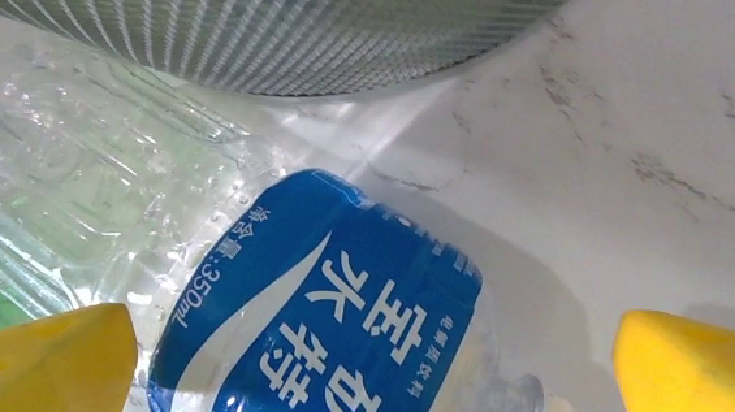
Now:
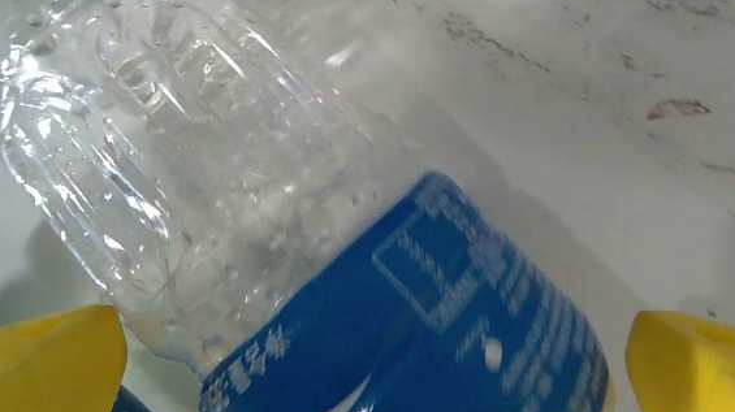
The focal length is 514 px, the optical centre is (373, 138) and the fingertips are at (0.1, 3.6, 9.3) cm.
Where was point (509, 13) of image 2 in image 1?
[700, 156]
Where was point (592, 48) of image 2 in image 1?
out of view
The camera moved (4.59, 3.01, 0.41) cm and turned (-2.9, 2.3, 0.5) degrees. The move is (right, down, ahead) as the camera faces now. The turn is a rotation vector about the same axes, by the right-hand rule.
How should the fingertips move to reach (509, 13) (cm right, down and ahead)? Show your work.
Same point in image 1: (700, 156)
Lens distortion: small
With the camera's turn undone = (700, 156) rotated by (2.9, -2.3, -0.5) degrees = (672, 127)
Disparity in x = 672 - 509 = 163 px
Pixels from centre = 672 - 373 = 299 px
Depth = (focal length * move right - pixels from centre * move ahead) / disparity = (514 * 4.59 - 299 * 0.41) / 163 = (2359.26 - 122.59) / 163 = 2236.67 / 163 = 13.7 cm
Right of the camera = (x - centre x) * depth / focal length = (509 - 373) * 13.7 / 514 = 3.6 cm
Down from the camera = (y - centre y) * depth / focal length = (13 - 138) * 13.7 / 514 = -3.3 cm
Offset = (right, down, depth) - fingertips = (3.6, -3.3, 13.7) - (0.1, 3.6, 9.3) = (3.5, -6.9, 4.4) cm
Between the fingers? no
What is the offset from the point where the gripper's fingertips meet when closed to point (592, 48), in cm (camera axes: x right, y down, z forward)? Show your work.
Same point in image 1: out of view, so can't triangulate
Depth by eye: about 13.2 cm
Right of the camera = (x - centre x) * depth / focal length = (592 - 373) * 13.2 / 514 = 5.6 cm
Down from the camera = (y - centre y) * depth / focal length = (48 - 138) * 13.2 / 514 = -2.3 cm
Offset = (right, down, depth) - fingertips = (5.6, -2.3, 13.2) - (0.1, 3.6, 9.3) = (5.5, -5.9, 3.9) cm
Between the fingers? no
